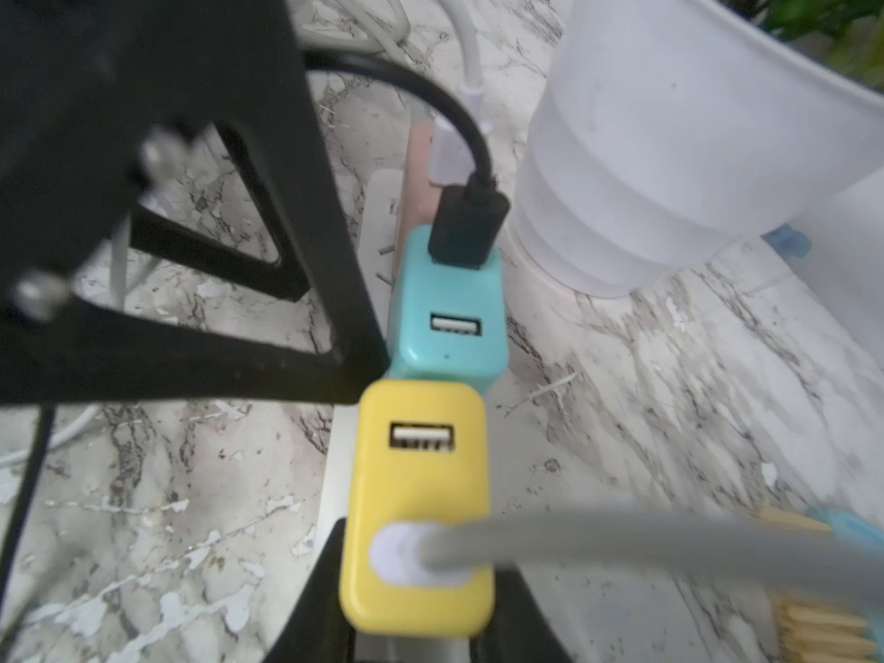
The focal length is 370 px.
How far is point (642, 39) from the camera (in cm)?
11.4
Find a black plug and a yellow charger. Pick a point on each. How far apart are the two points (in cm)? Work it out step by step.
Black plug: at (473, 208), depth ≈ 7.6 cm
Yellow charger: at (421, 463), depth ≈ 6.9 cm
Gap across the image ≈ 4.8 cm
Depth gap = 7.6 - 6.9 = 0.7 cm
Distance = √(gap across the image² + depth gap²) = √(4.8² + 0.7²) = 4.9 cm
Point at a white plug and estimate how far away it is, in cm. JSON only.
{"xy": [399, 567], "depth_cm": 6.2}
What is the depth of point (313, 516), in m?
0.128
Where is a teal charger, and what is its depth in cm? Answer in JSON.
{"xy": [447, 335], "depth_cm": 7.9}
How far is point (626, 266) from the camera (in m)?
0.171
